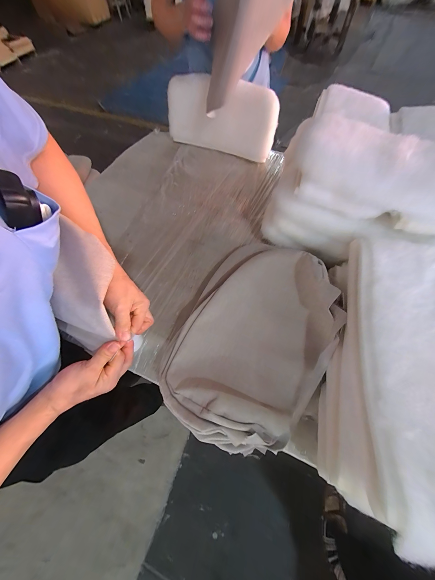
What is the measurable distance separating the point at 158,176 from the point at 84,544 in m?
1.602

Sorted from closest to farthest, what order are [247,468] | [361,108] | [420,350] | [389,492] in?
[389,492] → [420,350] → [361,108] → [247,468]

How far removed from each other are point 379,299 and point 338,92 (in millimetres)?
627

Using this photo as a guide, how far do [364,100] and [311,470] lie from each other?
4.900 feet

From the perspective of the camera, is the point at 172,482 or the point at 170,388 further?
the point at 172,482

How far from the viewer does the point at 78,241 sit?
289 millimetres

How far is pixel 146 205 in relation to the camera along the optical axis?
0.741 meters

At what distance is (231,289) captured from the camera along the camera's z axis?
0.503m

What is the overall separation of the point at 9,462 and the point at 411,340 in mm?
607

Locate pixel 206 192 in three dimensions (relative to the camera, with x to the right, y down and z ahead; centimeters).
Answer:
(-4.0, -37.3, 75.5)

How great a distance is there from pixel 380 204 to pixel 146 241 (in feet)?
2.025

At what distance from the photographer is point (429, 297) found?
0.349m

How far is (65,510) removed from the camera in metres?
0.893

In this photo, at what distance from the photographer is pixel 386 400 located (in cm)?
28.1

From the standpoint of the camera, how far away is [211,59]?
66.9 cm

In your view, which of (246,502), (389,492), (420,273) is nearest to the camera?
(389,492)

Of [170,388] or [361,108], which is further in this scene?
[361,108]

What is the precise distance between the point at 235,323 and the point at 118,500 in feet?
3.728

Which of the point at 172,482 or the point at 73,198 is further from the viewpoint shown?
the point at 172,482

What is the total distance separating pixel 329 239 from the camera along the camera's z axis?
0.499 m

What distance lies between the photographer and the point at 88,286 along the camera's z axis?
0.972 ft

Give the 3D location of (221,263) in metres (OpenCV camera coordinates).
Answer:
(0.012, -0.083, 0.611)

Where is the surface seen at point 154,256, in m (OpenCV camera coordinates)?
(-0.197, -0.107, 0.620)
